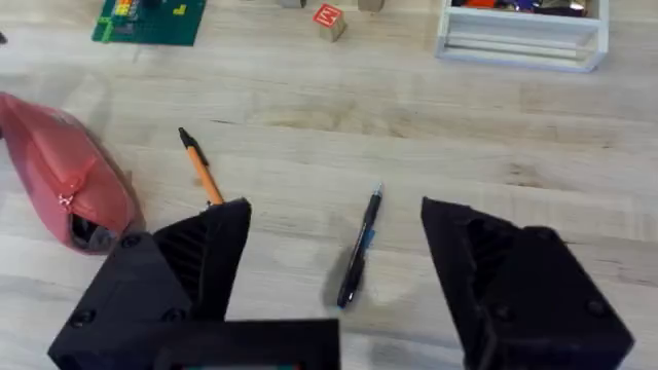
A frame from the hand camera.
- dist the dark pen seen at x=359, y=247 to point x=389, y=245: 0.033 m
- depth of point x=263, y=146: 0.469 m
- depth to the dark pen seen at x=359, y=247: 0.411 m
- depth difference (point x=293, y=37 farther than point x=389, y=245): 0.098 m
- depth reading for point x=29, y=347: 0.429 m
